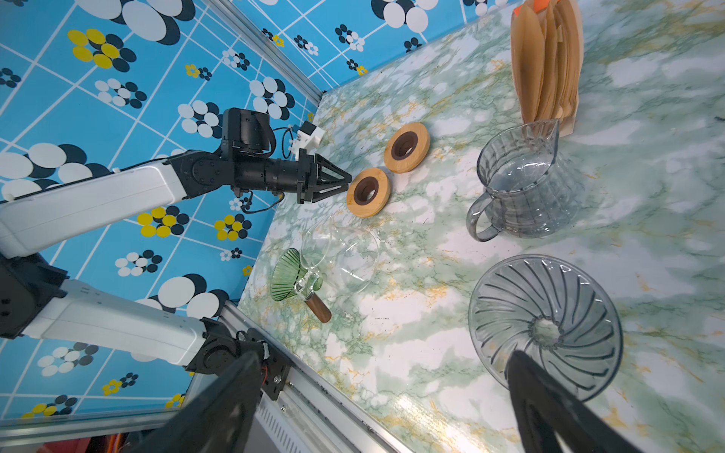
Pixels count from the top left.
Question: Pixel (473, 143) is how far from the camera?
Answer: roughly 42.0 centimeters

Question: does pixel (452, 292) sit closer to the lens than pixel (115, 56) does
Return a boolean.
Answer: true

Question: Quick one: depth of pixel (649, 249)?
Answer: roughly 24.4 centimeters

Question: Can you tell how far pixel (410, 131) is from the camera?
Answer: roughly 48.6 centimeters

Question: What's the camera depth reading for pixel (199, 252)?
Answer: roughly 72.2 centimeters

